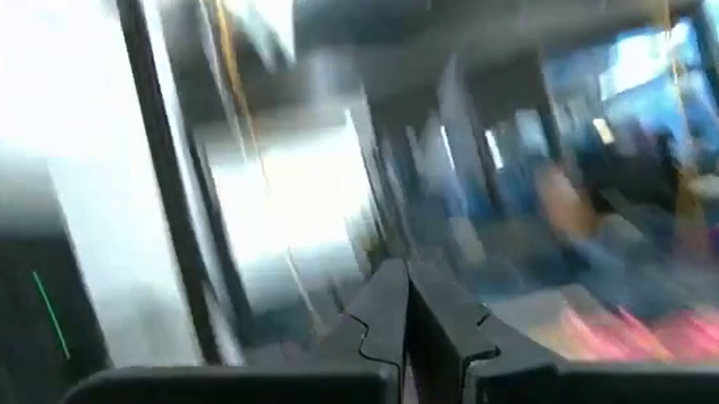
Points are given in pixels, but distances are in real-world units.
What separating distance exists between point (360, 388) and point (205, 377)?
13 mm

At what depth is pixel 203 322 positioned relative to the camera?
79.7 centimetres

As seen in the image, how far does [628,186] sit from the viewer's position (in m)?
2.51

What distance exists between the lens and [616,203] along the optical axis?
2507 mm

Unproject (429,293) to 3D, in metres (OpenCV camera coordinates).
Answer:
(0.014, 0.018, 0.084)

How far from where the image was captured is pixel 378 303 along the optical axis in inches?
3.14

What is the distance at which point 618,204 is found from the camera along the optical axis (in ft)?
8.22

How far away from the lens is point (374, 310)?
77 mm

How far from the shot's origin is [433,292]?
0.08m

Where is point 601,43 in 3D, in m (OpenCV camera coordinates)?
(1.715, -1.118, 2.937)

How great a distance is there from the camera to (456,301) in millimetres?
79

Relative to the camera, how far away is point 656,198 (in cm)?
247.8

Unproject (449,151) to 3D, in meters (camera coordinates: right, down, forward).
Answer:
(0.576, -0.326, 2.705)
